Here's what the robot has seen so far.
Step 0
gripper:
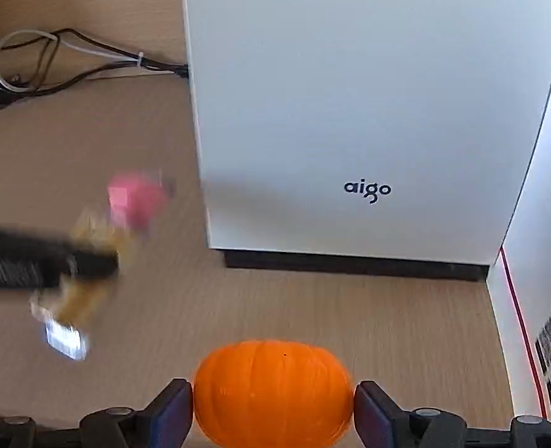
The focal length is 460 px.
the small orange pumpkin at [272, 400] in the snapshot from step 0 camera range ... 116 millimetres
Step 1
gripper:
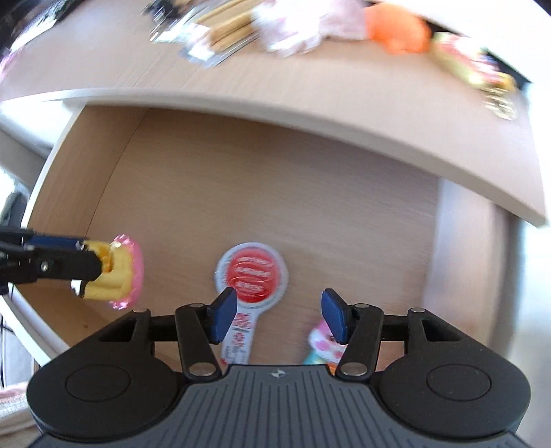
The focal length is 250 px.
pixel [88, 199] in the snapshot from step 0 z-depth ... 443 millimetres
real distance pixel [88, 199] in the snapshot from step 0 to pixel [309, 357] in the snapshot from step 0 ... 377 millimetres
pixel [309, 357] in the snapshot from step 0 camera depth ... 125 millimetres
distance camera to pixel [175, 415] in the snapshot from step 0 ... 104 millimetres
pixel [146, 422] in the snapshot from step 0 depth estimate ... 93 millimetres
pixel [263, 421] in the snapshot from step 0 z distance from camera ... 115 millimetres
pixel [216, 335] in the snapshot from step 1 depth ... 94 millimetres
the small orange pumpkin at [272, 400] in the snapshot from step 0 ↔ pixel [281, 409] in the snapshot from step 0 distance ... 3 millimetres
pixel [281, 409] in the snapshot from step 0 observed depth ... 116 millimetres
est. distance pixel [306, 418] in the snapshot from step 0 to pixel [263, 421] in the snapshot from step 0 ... 11 millimetres
